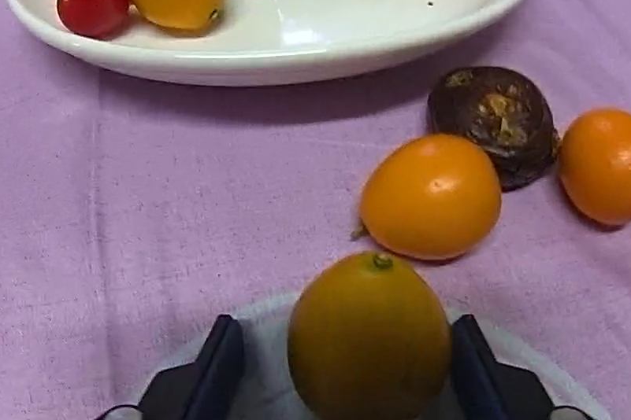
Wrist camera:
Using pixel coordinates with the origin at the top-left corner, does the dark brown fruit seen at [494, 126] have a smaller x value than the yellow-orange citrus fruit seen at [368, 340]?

no

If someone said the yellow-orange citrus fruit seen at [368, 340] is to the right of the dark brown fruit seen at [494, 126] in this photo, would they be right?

no

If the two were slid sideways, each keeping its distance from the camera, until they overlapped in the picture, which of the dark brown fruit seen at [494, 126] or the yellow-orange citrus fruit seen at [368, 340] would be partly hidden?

the dark brown fruit

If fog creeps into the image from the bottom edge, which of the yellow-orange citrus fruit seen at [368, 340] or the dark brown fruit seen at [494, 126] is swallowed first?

the yellow-orange citrus fruit

